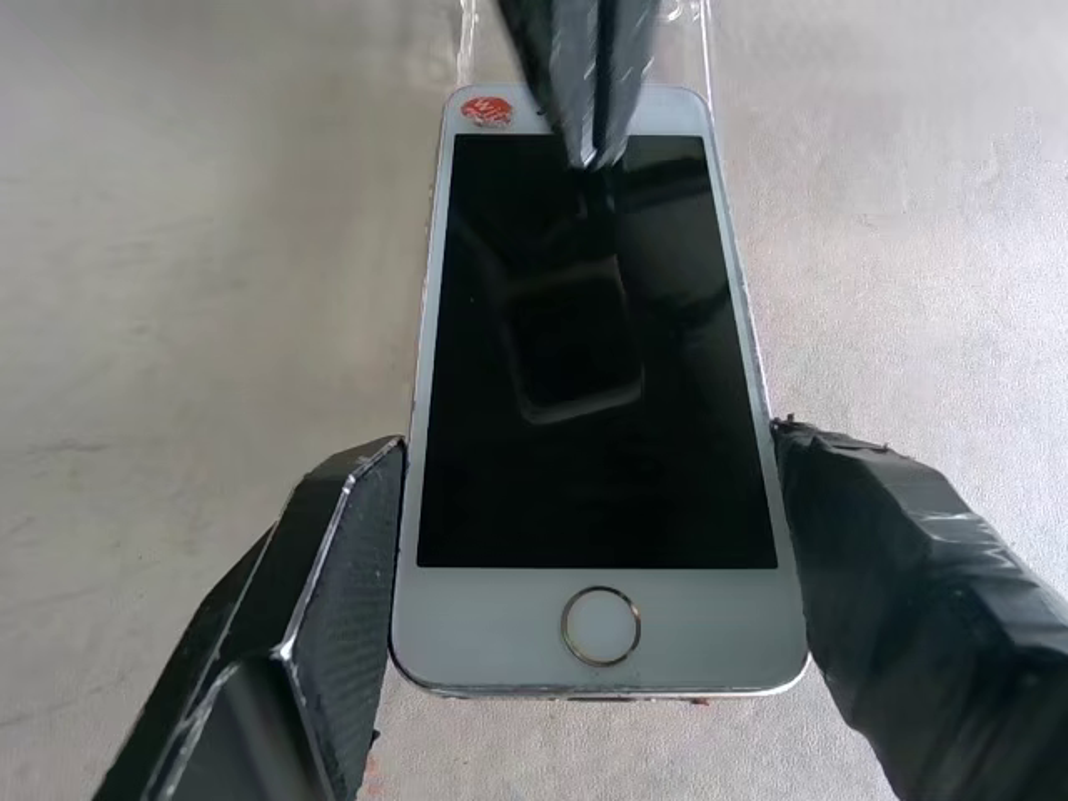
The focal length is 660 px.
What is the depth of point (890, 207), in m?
0.156
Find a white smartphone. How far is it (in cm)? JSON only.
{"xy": [594, 538], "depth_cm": 9.1}
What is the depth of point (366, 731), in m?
0.076
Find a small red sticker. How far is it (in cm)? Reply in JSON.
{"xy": [491, 112], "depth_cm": 12.9}
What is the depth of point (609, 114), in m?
0.110
